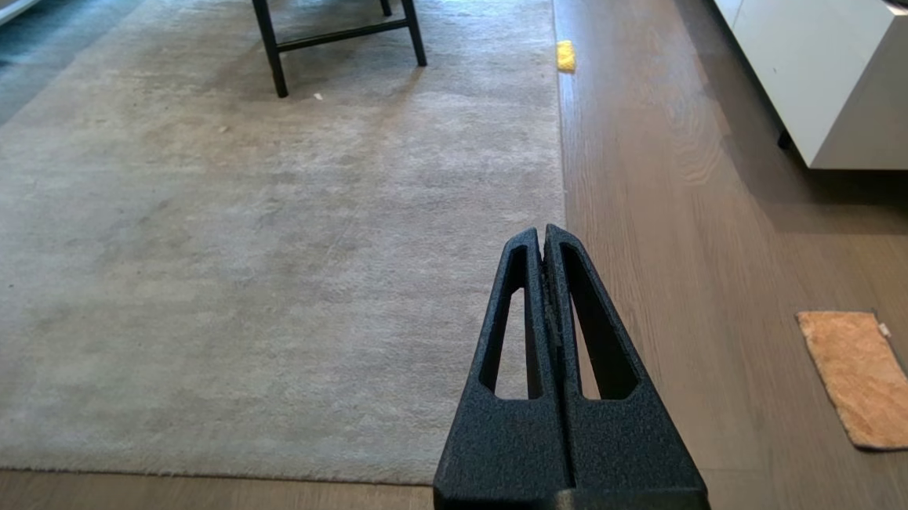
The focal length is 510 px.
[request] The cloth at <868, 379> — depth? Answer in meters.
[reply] Measured from the camera, the cloth at <868, 379> is 0.811 meters away.
